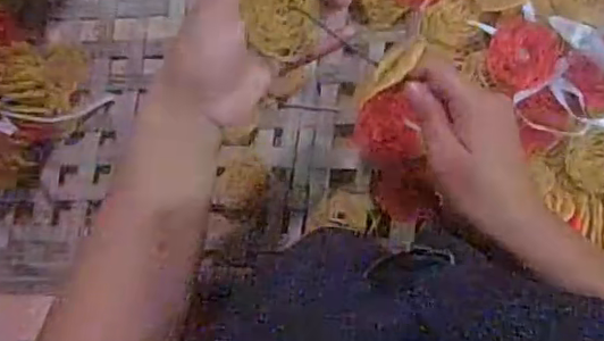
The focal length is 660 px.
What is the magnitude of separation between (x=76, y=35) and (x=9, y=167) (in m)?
0.16

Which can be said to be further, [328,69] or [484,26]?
[328,69]

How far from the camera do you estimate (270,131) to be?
65.9 centimetres

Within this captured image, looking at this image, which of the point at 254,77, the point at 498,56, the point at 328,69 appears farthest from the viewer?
the point at 328,69

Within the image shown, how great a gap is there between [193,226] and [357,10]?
311mm

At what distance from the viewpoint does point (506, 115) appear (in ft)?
1.39

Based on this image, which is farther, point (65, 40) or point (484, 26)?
point (65, 40)

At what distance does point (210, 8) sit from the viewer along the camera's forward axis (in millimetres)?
404

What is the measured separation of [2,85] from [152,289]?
11.74 inches

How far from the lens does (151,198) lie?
436mm

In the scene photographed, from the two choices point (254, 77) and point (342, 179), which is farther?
point (342, 179)

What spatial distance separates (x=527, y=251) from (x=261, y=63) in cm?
21.4

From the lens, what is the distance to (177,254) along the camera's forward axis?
1.436 feet

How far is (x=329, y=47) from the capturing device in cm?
45.5

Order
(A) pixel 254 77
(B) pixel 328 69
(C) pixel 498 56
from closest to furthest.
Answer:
(A) pixel 254 77 < (C) pixel 498 56 < (B) pixel 328 69

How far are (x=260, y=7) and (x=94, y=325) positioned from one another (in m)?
0.23

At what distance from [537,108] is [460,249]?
0.738 ft

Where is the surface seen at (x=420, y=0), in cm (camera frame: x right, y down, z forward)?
(11.4, -16.4, 61.9)

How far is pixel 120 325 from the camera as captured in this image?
42.2 cm

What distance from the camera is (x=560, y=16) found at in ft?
1.89

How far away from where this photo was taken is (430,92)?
0.42 metres

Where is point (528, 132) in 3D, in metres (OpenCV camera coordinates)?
(0.208, -0.035, 0.591)

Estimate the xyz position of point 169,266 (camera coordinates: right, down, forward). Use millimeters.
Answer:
(-84, 61, 436)
